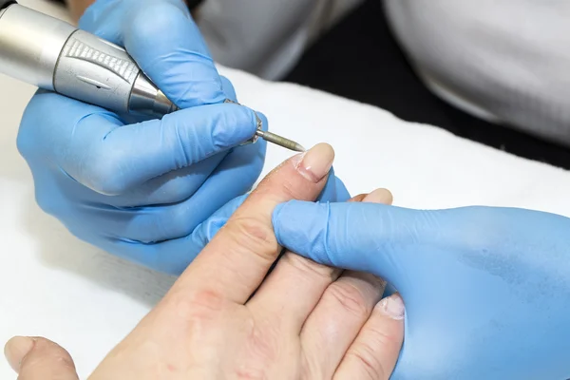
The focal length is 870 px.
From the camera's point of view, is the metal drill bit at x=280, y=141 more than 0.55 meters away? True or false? False.
